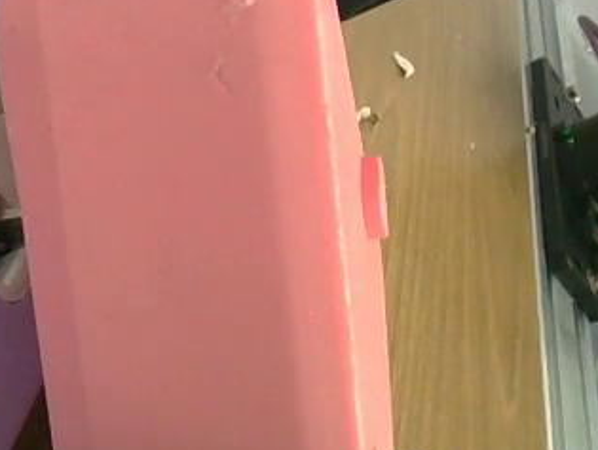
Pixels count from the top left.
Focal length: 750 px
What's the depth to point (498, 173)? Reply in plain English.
Point (498, 173) is at a depth of 39 cm.
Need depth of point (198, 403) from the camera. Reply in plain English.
In camera coordinates, point (198, 403) has a depth of 7 cm.
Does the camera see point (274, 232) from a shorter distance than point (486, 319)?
Yes
